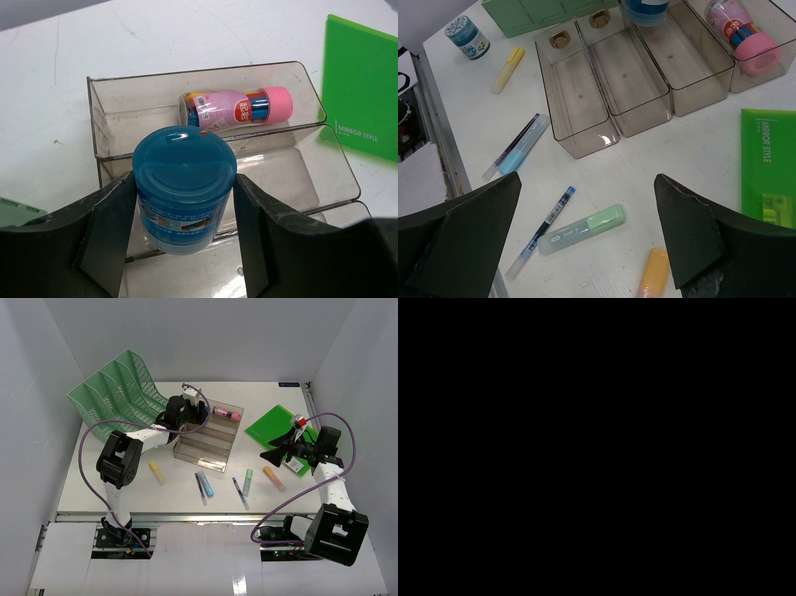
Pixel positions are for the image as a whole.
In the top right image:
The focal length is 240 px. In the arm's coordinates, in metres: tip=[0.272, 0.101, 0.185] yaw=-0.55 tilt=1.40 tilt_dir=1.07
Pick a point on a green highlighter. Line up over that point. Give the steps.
Green highlighter: at (581, 230)
Where the gripper would land: (634, 232)
Gap right in the picture ≈ -0.062 m
Gap up in the picture ≈ 0.003 m
Picture right, in the arm's axes = (cos(yaw), sin(yaw)) = (cos(-0.55), sin(-0.55)) = (0.853, -0.523)
Picture up, in the arm's axes = (-sin(yaw), cos(yaw)) = (0.523, 0.853)
Move = gap right × picture right + gap up × picture up = -0.062 × (0.853, -0.523) + 0.003 × (0.523, 0.853) = (-0.051, 0.035) m
Goal = tip + move = (0.272, 0.101) + (-0.051, 0.035) = (0.221, 0.136) m
Length of the move = √((-0.051)² + 0.035²) = 0.062 m
Already lined up (within 0.02 m)? 0.062 ≥ 0.02, so no
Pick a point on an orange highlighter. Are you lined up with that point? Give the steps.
Orange highlighter: at (653, 273)
Where the gripper would land: (634, 232)
Gap right in the picture ≈ 0.020 m
Gap up in the picture ≈ -0.045 m
Picture right, in the arm's axes = (cos(yaw), sin(yaw)) = (cos(-0.55), sin(-0.55)) = (0.853, -0.523)
Picture up, in the arm's axes = (-sin(yaw), cos(yaw)) = (0.523, 0.853)
Move = gap right × picture right + gap up × picture up = 0.020 × (0.853, -0.523) + (-0.045) × (0.523, 0.853) = (-0.006, -0.049) m
Goal = tip + move = (0.272, 0.101) + (-0.006, -0.049) = (0.266, 0.052) m
Length of the move = √((-0.006)² + (-0.049)²) = 0.049 m
Lined up (within 0.02 m)? 0.049 ≥ 0.02, so no
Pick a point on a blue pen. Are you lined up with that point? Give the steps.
Blue pen: at (542, 227)
Where the gripper would land: (634, 232)
Gap right in the picture ≈ -0.122 m
Gap up in the picture ≈ 0.013 m
Picture right, in the arm's axes = (cos(yaw), sin(yaw)) = (cos(-0.55), sin(-0.55)) = (0.853, -0.523)
Picture up, in the arm's axes = (-sin(yaw), cos(yaw)) = (0.523, 0.853)
Move = gap right × picture right + gap up × picture up = -0.122 × (0.853, -0.523) + 0.013 × (0.523, 0.853) = (-0.097, 0.075) m
Goal = tip + move = (0.272, 0.101) + (-0.097, 0.075) = (0.175, 0.176) m
Length of the move = √((-0.097)² + 0.075²) = 0.123 m
Lined up (within 0.02 m)? 0.123 ≥ 0.02, so no
